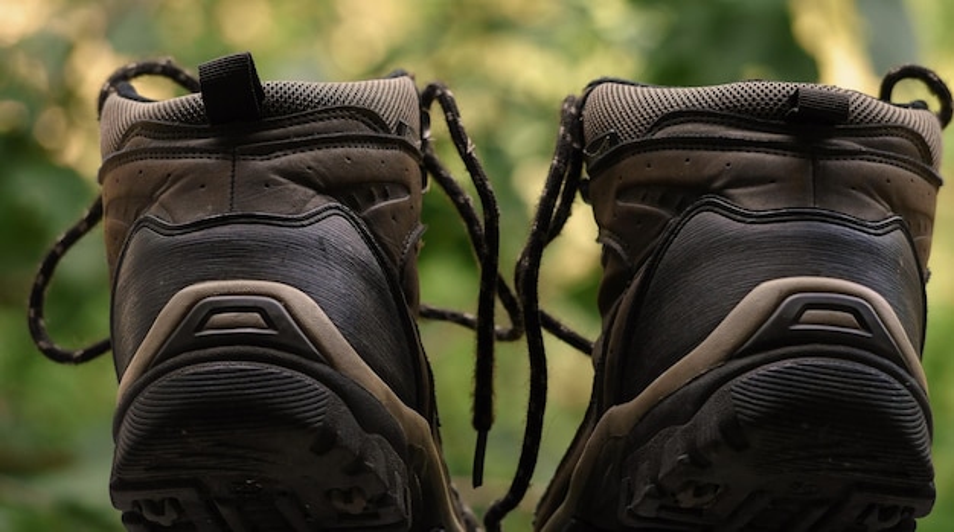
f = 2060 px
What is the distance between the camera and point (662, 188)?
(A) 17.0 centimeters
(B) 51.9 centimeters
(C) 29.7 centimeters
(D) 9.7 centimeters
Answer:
B
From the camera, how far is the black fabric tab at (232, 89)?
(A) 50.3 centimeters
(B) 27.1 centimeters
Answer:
A
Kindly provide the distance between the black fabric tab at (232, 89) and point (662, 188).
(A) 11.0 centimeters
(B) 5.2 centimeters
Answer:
A
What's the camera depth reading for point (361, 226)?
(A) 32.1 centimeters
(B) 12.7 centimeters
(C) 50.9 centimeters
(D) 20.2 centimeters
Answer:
C
